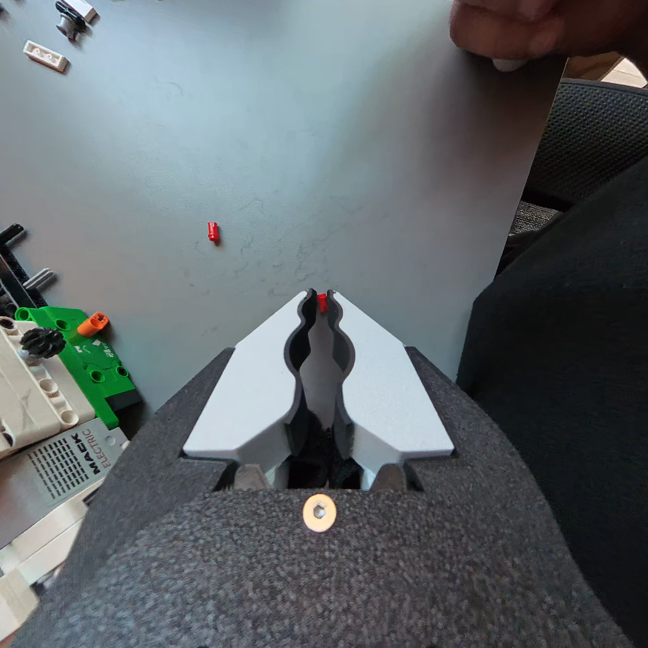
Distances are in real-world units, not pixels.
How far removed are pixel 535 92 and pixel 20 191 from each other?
0.993 ft

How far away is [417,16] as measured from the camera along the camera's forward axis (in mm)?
153

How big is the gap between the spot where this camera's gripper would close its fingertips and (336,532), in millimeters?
117

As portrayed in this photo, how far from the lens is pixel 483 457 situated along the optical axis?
63 mm

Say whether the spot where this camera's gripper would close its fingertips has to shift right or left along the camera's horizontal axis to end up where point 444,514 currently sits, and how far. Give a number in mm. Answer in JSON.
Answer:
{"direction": "right", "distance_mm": 22}

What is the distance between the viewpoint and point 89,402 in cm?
12.6

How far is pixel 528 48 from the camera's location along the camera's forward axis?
0.12 m

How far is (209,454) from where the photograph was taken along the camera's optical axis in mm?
63

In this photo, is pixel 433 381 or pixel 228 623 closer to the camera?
pixel 228 623

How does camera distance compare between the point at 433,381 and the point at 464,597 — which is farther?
the point at 433,381

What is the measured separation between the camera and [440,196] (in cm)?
15.2

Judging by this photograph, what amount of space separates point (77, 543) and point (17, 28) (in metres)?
0.28

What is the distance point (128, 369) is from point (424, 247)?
18.3 centimetres

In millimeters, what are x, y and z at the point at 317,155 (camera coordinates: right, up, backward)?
(-4, 96, -155)

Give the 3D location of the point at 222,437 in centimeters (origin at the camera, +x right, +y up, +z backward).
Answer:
(-2.5, -2.8, -6.7)

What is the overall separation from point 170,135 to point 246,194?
58 mm

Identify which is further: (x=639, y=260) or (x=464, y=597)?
(x=639, y=260)

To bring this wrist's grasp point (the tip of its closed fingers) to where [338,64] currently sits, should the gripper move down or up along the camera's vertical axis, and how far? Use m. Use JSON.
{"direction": "up", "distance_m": 0.133}

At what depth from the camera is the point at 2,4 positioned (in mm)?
164

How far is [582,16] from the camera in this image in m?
0.12

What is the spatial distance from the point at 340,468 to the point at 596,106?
0.29 m

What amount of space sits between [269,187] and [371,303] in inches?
3.48

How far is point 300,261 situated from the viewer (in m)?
0.15

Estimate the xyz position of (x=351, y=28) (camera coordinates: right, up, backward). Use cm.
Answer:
(1.5, 16.8, -15.5)

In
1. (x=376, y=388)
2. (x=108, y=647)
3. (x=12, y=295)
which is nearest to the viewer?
(x=108, y=647)

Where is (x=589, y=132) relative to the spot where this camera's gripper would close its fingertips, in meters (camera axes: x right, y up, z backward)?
(0.184, 0.118, -0.035)

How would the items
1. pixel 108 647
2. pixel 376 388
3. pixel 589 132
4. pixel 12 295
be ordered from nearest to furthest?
pixel 108 647
pixel 376 388
pixel 12 295
pixel 589 132
